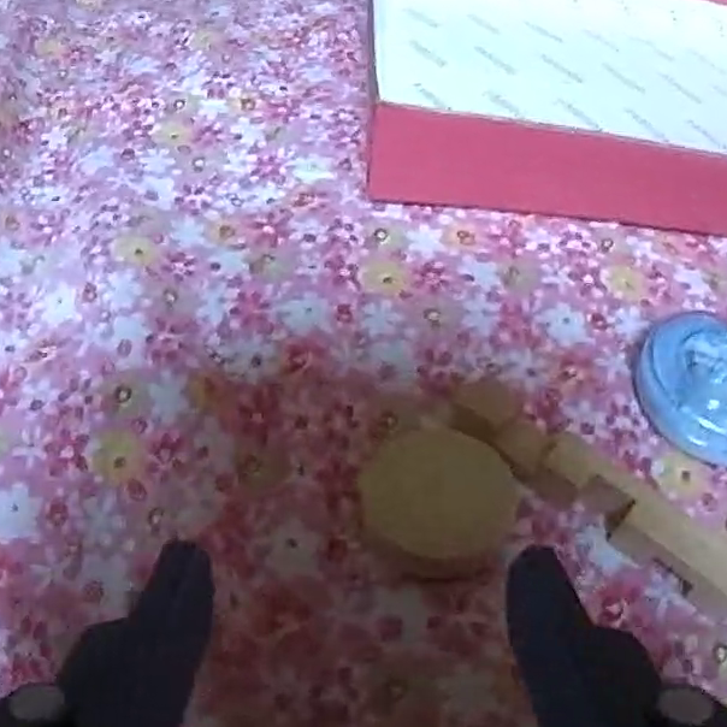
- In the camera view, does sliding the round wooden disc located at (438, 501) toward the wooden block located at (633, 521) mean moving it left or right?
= right
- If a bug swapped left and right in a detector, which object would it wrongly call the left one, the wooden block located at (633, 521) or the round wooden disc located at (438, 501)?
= the wooden block
